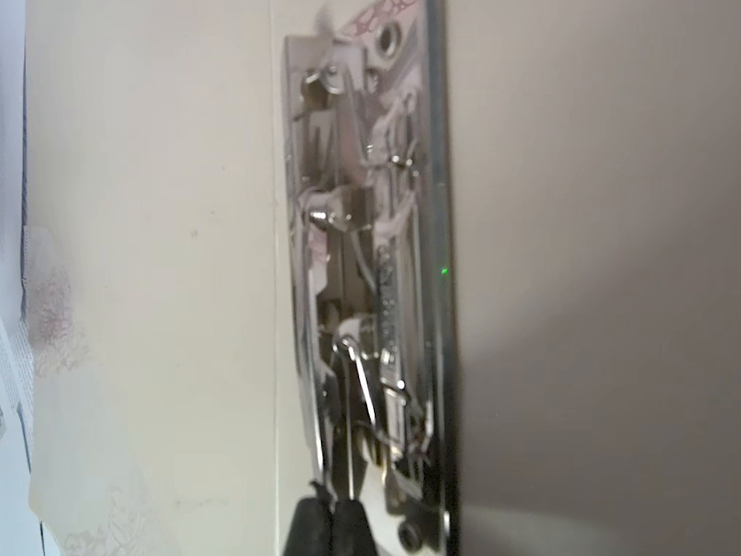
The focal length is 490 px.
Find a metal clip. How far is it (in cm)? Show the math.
Position in the image: (363, 79)
Endpoints: (361, 13), (381, 545)
Apparent size = √((381 − 361)² + (545 − 13)²) = 532 px
True size ≈ 10.0 cm
Distance = focal length × true size ÷ apparent size = 490 × 10.0 ÷ 532 = 9.2 cm
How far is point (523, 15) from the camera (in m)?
0.072
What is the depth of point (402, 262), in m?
0.090
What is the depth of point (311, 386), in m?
0.103
